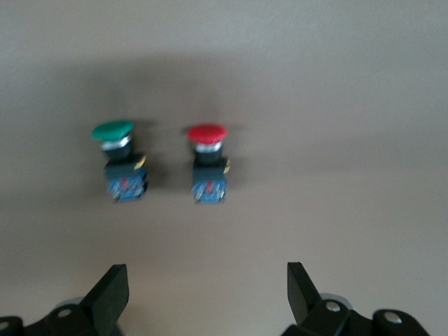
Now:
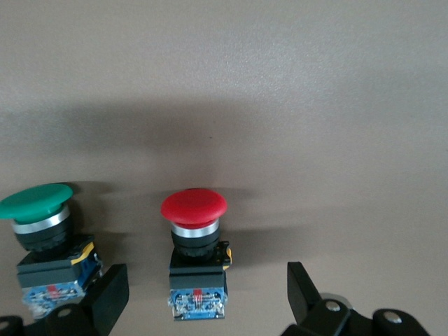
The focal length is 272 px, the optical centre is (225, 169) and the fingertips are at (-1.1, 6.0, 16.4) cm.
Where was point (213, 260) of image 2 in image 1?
[218, 165]
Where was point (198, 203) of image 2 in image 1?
[209, 130]
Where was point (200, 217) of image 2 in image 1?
[210, 138]
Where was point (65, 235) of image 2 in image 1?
[129, 152]
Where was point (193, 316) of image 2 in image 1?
[206, 201]
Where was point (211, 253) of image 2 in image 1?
[217, 162]
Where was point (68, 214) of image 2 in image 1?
[131, 139]
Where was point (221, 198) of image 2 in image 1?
[223, 128]
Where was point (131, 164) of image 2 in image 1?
[167, 107]
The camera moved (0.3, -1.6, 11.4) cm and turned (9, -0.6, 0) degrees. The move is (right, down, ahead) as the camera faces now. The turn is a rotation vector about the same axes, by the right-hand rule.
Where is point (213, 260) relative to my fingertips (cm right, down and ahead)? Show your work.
Match in image 1: (218, 165)
Lens distortion: small
Corrected for the turn = (218, 165) rotated by (-9, 0.6, 0) degrees = (221, 208)
Shift in y = 208 - 260 = -52 px
Pixels from centre = 208 - 169 = 39 px
Depth = (focal length * move down - pixels from centre * move ahead) / shift = (272 * (-1.6) - 39 * 11.4) / (-52) = (-435.2 - 444.6) / (-52) = -879.8 / (-52) = 16.9 cm
Right of the camera = (x - centre x) * depth / focal length = (213 - 225) * 16.9 / 272 = -0.7 cm
Down from the camera = (y - centre y) * depth / focal length = (260 - 169) * 16.9 / 272 = 5.7 cm
From the fingertips = (right, down, depth) - fingertips = (-0.7, 5.7, 16.9) - (-1.1, 6.0, 16.4) = (0.4, -0.3, 0.5) cm
Would the fingertips close on that exact spot? maybe
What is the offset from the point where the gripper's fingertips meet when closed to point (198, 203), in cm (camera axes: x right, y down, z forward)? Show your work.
Match in image 1: (209, 130)
Lens distortion: small
Corrected for the turn = (209, 130) rotated by (-9, 0.6, 0) degrees = (212, 173)
Shift in y = 173 - 203 = -30 px
Pixels from centre = 173 - 169 = 4 px
Depth = (focal length * move down - pixels from centre * move ahead) / shift = (272 * (-1.6) - 4 * 11.4) / (-30) = (-435.2 - 45.6) / (-30) = -480.8 / (-30) = 16.0 cm
Right of the camera = (x - centre x) * depth / focal length = (198 - 225) * 16.0 / 272 = -1.6 cm
Down from the camera = (y - centre y) * depth / focal length = (203 - 169) * 16.0 / 272 = 2.0 cm
From the fingertips = (right, down, depth) - fingertips = (-1.6, 2.0, 16.0) - (-1.1, 6.0, 16.4) = (-0.5, -4.0, -0.4) cm
Would the fingertips close on that exact spot? no
